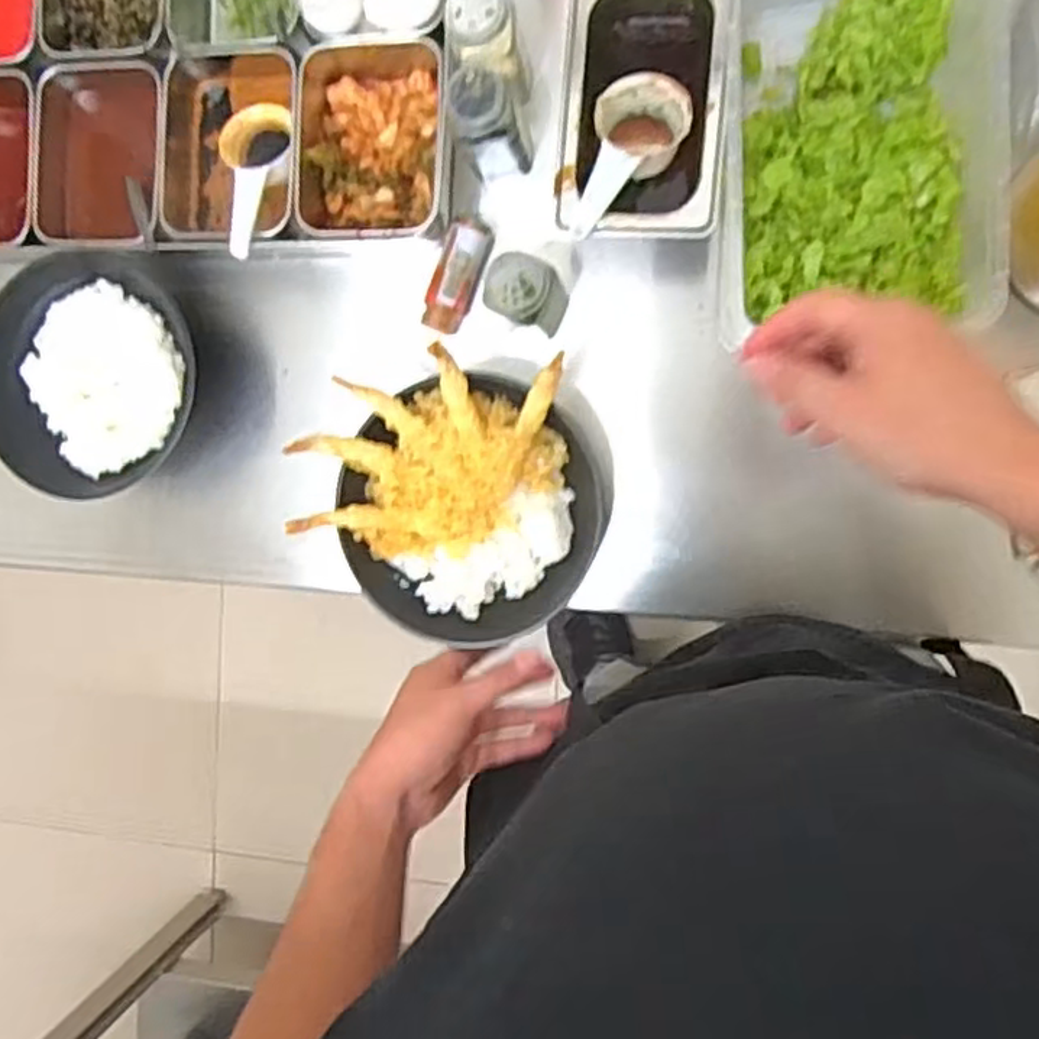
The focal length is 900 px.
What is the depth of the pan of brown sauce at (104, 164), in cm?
68.0
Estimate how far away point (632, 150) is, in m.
0.574
